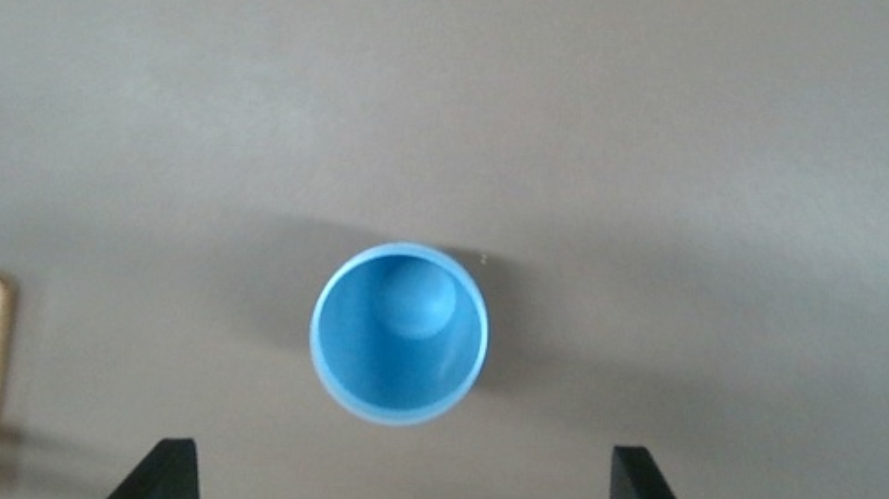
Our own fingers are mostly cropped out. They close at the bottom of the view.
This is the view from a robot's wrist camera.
> How deep is the cup relative to the fingertips, in the gripper's pointing direction?
250 millimeters
> Horizontal alignment with the cup requires moving which way, left or right?
Left
